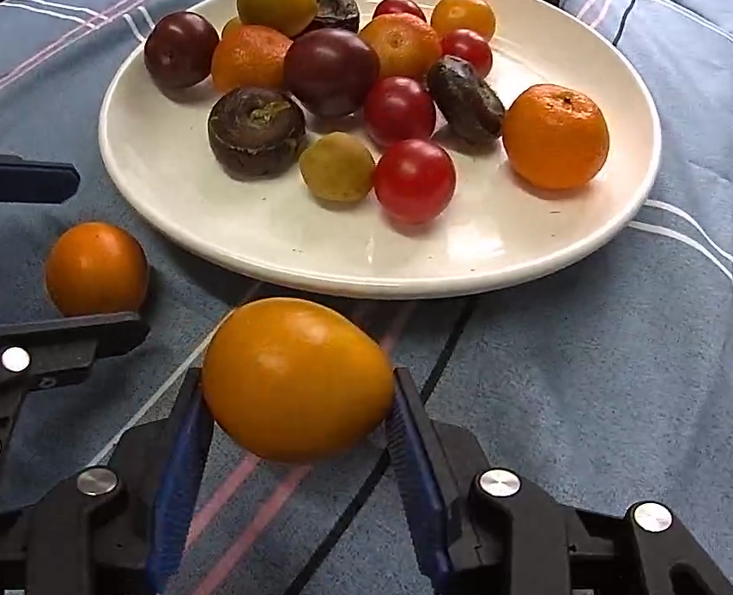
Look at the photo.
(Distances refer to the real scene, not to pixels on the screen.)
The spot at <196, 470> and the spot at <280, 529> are 50 mm apart.
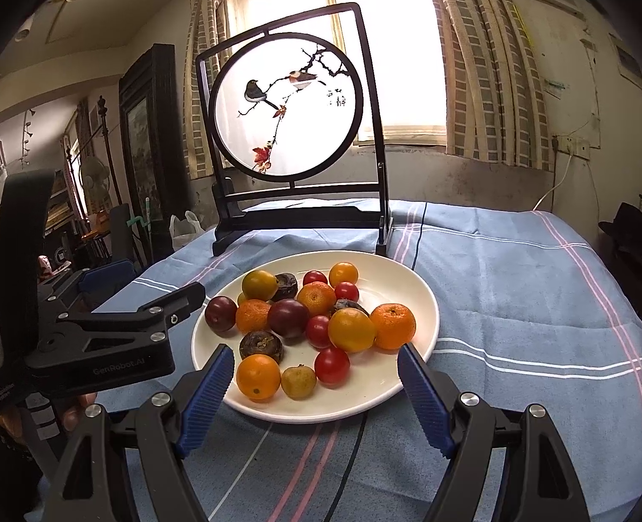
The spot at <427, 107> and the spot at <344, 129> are 766 mm apart.
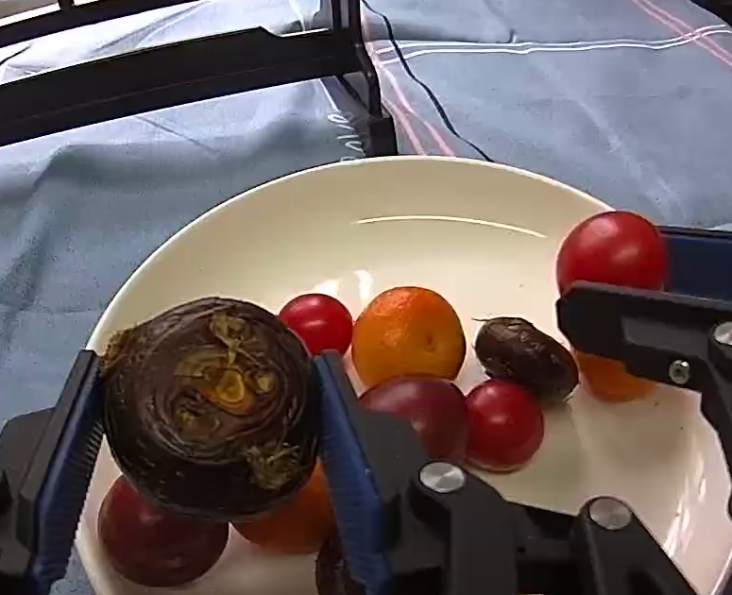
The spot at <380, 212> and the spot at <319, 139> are 108 mm apart.
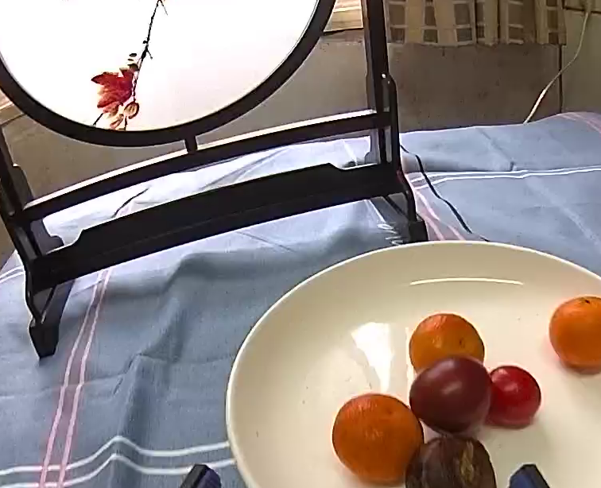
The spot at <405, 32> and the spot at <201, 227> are 714 mm apart.
